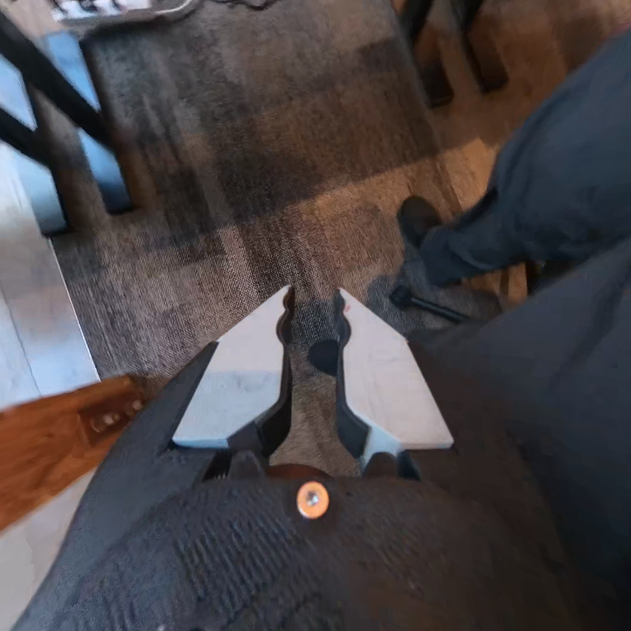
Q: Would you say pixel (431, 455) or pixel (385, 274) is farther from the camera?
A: pixel (385, 274)
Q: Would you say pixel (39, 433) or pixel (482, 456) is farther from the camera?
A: pixel (39, 433)
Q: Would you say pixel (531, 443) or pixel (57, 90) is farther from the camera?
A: pixel (57, 90)
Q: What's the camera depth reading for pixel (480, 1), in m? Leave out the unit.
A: 0.809
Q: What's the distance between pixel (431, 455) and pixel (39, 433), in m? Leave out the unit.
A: 0.711
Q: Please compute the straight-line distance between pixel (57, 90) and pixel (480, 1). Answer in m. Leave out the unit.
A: 1.220
